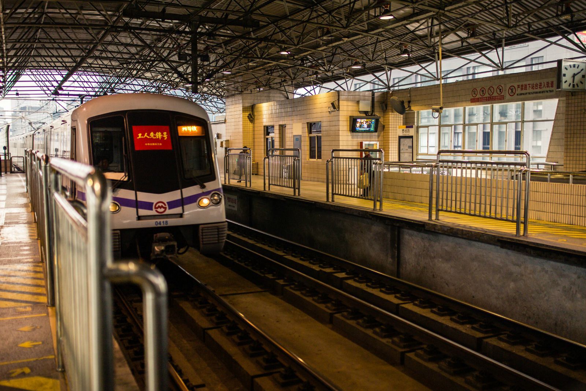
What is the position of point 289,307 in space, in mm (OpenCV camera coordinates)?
(-52, 1881, 8859)

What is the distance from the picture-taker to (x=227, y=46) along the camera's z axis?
26.5 m

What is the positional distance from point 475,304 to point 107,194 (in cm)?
793

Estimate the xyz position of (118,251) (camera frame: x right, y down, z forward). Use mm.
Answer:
(-2621, 847, 7902)

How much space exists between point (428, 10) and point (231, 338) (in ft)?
36.6

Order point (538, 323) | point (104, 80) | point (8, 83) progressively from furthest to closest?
point (104, 80) > point (8, 83) > point (538, 323)

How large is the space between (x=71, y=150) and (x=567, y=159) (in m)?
14.6

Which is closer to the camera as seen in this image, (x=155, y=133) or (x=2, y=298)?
(x=2, y=298)

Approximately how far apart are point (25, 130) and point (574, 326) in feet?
198

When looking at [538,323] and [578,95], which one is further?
[578,95]

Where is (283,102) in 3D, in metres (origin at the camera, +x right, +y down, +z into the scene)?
(-0.42, -4.20, 23.83)

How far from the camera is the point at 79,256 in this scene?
6.31ft

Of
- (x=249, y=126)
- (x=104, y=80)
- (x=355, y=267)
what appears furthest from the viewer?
(x=104, y=80)

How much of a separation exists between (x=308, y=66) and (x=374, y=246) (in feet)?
59.2

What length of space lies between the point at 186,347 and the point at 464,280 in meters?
4.56

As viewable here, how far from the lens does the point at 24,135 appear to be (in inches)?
1216

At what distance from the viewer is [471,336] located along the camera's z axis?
6.84m

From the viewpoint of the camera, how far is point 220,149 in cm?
3083

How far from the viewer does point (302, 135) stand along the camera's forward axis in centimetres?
2253

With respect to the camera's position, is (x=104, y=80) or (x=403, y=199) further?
(x=104, y=80)

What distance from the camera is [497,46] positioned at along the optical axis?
20906mm

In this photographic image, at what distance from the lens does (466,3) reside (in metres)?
13.7

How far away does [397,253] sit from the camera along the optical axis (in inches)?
403
